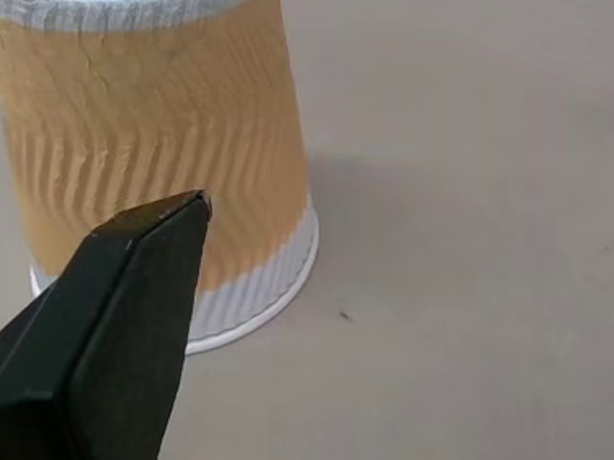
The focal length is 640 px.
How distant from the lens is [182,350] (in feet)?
0.31

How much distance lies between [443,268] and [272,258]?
0.165 feet

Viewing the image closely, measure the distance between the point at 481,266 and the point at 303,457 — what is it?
0.08 metres

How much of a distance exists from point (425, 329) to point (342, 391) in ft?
0.09

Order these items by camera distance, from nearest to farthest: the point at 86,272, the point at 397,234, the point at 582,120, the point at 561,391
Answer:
the point at 86,272 → the point at 561,391 → the point at 397,234 → the point at 582,120

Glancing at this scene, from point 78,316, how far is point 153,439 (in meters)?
0.02

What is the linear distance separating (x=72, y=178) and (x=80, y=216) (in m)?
0.01

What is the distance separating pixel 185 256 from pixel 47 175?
0.07 m

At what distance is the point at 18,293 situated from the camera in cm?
18.3

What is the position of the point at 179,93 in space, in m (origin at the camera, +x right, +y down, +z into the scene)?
(-0.027, -0.030, 0.140)

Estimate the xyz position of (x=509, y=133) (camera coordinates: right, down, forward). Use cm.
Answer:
(7.5, -3.5, 23.0)

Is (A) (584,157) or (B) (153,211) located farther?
(A) (584,157)

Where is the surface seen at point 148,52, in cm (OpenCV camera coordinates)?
(-3.2, -3.6, 13.2)

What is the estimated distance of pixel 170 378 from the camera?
88mm

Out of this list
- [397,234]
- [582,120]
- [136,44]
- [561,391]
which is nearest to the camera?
[136,44]

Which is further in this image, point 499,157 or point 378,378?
point 499,157

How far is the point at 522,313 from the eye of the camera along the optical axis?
0.17 metres

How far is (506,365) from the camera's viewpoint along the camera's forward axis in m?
0.16

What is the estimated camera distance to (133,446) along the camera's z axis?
7.6cm

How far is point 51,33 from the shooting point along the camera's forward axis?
0.13 m

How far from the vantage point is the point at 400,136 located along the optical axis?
229 millimetres

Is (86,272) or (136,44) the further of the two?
(136,44)

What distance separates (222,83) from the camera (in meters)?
0.14
